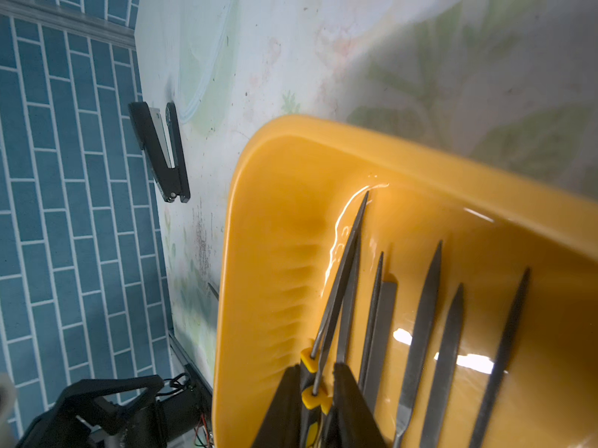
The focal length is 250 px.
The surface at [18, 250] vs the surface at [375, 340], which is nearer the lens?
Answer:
the surface at [375, 340]
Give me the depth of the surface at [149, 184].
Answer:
698 millimetres
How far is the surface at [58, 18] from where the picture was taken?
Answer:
599 millimetres
